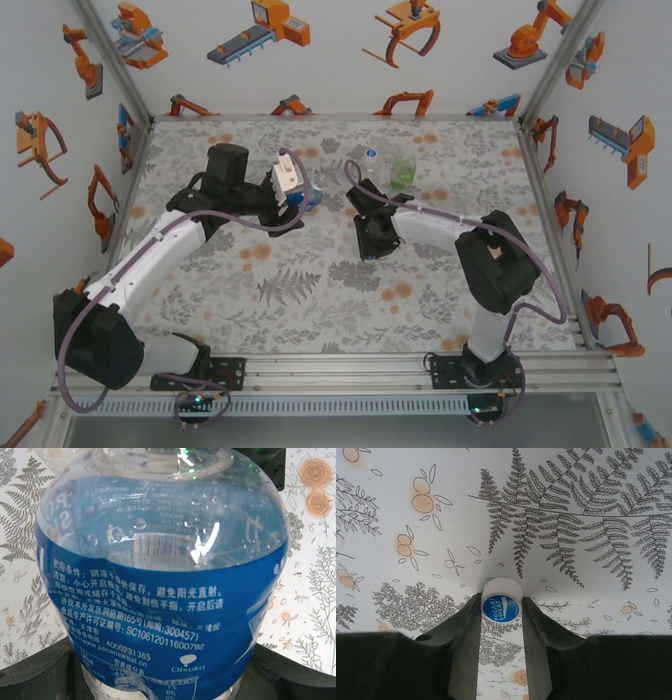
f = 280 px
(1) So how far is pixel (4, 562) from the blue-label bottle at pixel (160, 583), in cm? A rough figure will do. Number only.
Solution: 38
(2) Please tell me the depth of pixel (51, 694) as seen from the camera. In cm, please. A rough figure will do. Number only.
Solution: 8
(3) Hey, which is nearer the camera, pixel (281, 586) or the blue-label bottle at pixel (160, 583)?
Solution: blue-label bottle at pixel (160, 583)
